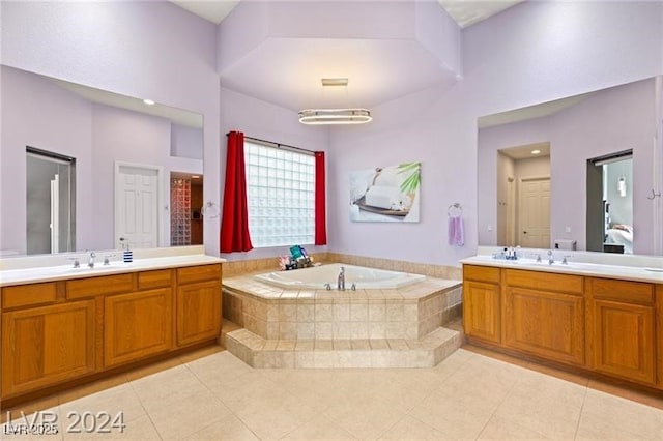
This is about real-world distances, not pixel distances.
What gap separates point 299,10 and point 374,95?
1.57 metres

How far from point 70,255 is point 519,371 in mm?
3829

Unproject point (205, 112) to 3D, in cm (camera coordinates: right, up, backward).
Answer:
(-143, 123, -345)

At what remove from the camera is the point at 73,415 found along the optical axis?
193 cm

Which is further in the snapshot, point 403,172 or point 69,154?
point 403,172

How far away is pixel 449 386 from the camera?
2.23 metres

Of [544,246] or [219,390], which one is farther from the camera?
[544,246]

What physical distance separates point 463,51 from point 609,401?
347cm

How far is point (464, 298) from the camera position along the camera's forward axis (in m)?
2.93

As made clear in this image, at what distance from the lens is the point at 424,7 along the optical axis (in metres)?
2.85

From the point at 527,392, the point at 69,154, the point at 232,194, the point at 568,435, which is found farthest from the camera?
the point at 232,194

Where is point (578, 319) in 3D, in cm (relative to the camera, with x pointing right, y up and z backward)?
(188, -75, -232)

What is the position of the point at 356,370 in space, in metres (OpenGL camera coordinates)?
(0.21, -1.21, -2.46)

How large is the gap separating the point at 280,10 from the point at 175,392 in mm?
3219

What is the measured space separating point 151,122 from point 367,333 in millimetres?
2906

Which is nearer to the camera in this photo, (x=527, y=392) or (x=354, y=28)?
(x=527, y=392)

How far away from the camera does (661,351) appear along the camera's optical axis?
2023mm

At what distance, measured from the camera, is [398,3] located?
2.77 metres

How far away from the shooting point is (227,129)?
3859 millimetres

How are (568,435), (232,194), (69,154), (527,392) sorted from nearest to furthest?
(568,435) → (527,392) → (69,154) → (232,194)

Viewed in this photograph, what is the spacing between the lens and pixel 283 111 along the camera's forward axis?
14.5 feet

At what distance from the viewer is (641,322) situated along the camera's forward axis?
2.08 metres

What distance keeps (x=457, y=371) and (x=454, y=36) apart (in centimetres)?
337
